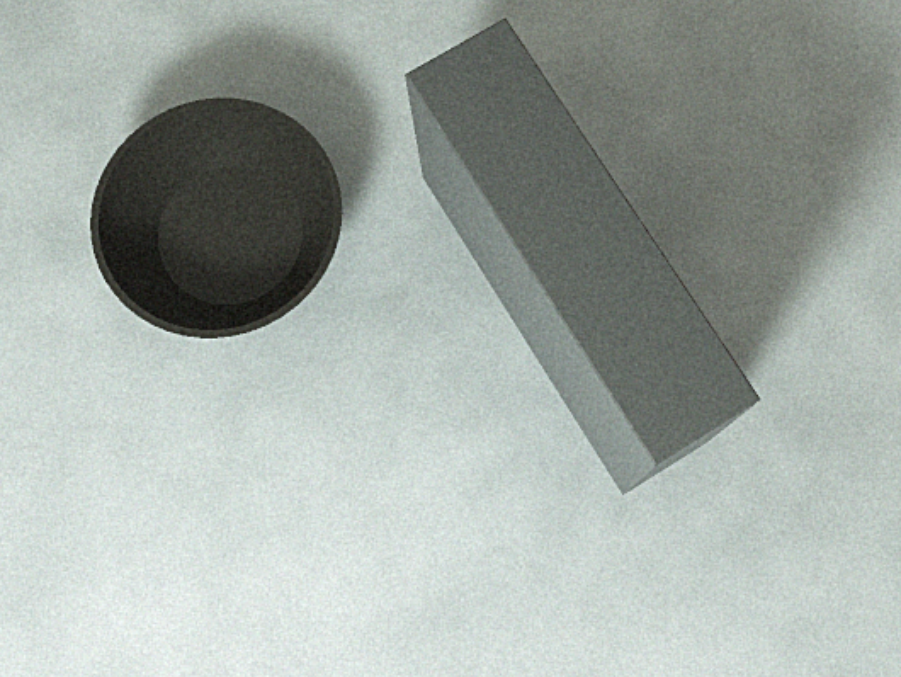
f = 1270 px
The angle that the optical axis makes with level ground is 78 deg.
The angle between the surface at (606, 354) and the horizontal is 0 deg.
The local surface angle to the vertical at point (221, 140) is 35 deg.
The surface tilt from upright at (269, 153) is 36 deg.
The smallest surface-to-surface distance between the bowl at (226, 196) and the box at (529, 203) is 3.7 centimeters.
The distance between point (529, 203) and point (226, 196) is 18.4 centimeters.
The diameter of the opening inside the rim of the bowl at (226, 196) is 10.3 centimeters.
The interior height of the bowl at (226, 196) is 3.0 centimeters.
